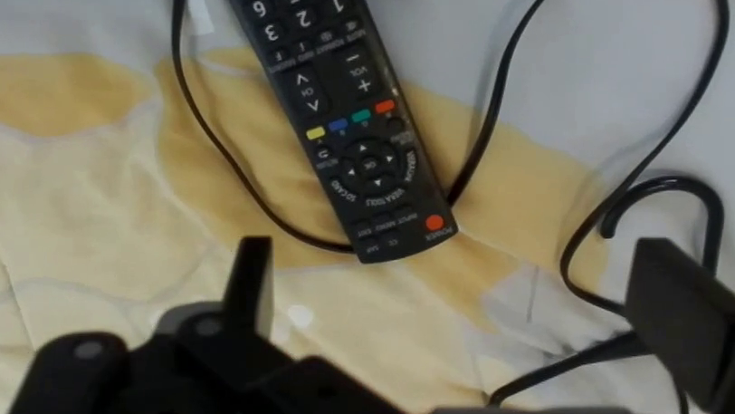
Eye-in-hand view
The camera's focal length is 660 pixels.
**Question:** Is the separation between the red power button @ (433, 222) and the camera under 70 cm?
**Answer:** Yes.

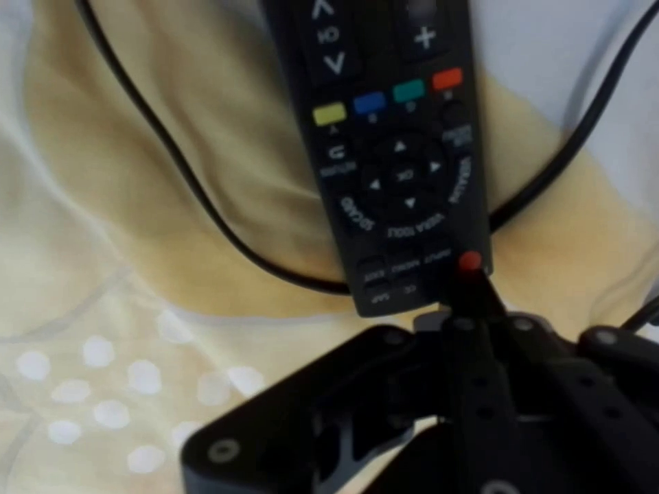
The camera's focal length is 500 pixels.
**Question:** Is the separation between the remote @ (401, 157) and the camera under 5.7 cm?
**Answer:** No.

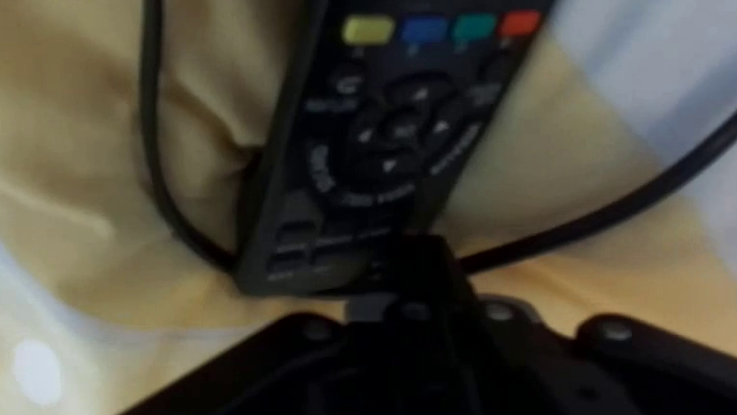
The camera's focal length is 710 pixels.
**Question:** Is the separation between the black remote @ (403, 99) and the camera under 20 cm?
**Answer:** Yes.

